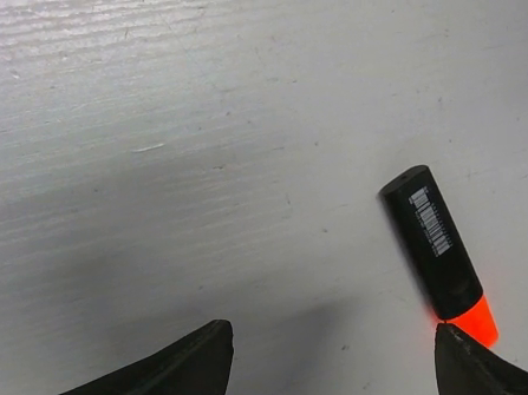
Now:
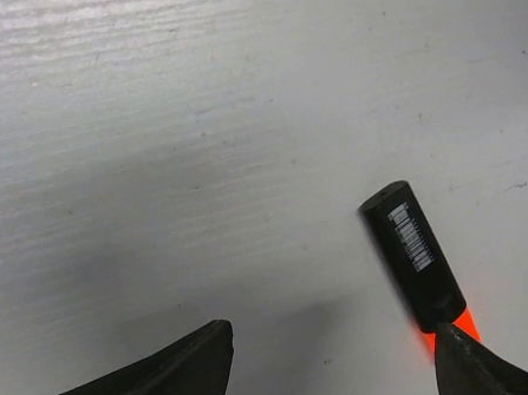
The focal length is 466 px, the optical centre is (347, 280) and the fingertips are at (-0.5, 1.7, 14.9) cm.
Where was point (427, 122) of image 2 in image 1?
[446, 106]
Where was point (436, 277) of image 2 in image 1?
[454, 263]
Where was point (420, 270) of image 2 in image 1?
[438, 255]
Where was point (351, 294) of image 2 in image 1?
[367, 281]
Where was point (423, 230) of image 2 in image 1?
[442, 215]
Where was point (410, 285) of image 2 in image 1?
[428, 271]
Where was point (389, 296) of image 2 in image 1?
[406, 282]
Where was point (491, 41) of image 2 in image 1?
[510, 28]
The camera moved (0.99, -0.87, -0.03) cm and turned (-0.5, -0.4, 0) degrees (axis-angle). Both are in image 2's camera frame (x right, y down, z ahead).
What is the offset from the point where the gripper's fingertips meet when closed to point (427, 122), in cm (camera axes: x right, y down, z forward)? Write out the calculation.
In image 1: (446, 106)
Lens distortion: small
Without the rotation = (446, 106) rotated by (0.5, 0.4, 0) degrees = (450, 101)
Disparity in x = 450 - 427 = 23 px
Pixels from centre = 450 - 347 = 103 px
Depth = (focal length × move right - pixels from centre × move ahead) / disparity = (466 × 0.99 - 103 × (-0.03)) / 23 = (461.34 - (-3.09)) / 23 = 464.43 / 23 = 20.2 cm
Right of the camera = (x - centre x) × depth / focal length = (427 - 347) × 20.2 / 466 = 3.5 cm
Down from the camera = (y - centre y) × depth / focal length = (122 - 280) × 20.2 / 466 = -6.8 cm
Offset = (right, down, depth) - fingertips = (3.5, -6.8, 20.2) - (-0.5, 1.7, 14.9) = (4.0, -8.5, 5.3) cm
Between the fingers? no
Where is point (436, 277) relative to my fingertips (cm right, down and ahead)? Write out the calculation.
In image 1: (454, 263)
Lens distortion: small
Without the rotation = (454, 263) rotated by (0.5, 0.4, 0) degrees = (457, 259)
Disparity in x = 457 - 436 = 21 px
Pixels from centre = 457 - 347 = 110 px
Depth = (focal length × move right - pixels from centre × move ahead) / disparity = (466 × 0.99 - 110 × (-0.03)) / 21 = (461.34 - (-3.3)) / 21 = 464.64 / 21 = 22.1 cm
Right of the camera = (x - centre x) × depth / focal length = (436 - 347) × 22.1 / 466 = 4.2 cm
Down from the camera = (y - centre y) × depth / focal length = (277 - 280) × 22.1 / 466 = -0.1 cm
Offset = (right, down, depth) - fingertips = (4.2, -0.1, 22.1) - (-0.5, 1.7, 14.9) = (4.7, -1.8, 7.2) cm
Between the fingers? no
